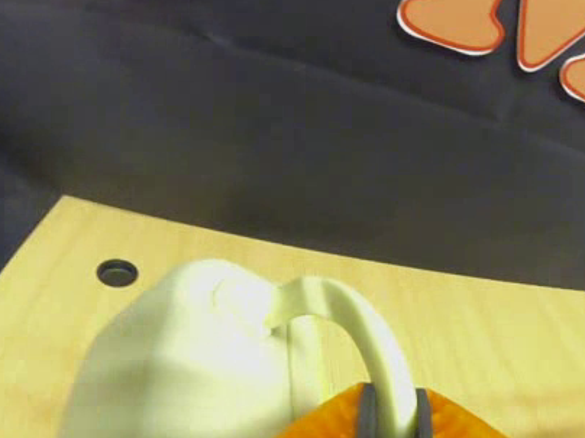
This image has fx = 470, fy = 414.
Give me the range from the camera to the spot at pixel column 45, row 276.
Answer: 55.4 centimeters
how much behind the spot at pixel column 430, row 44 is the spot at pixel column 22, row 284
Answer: 7.0 centimeters
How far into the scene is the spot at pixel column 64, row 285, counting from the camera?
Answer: 55.2 centimeters
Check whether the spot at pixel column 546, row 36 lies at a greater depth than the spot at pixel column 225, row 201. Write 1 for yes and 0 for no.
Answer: 0
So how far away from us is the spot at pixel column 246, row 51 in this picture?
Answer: 48.0 centimeters
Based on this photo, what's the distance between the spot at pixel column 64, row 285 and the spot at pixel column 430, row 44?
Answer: 56.3 centimeters
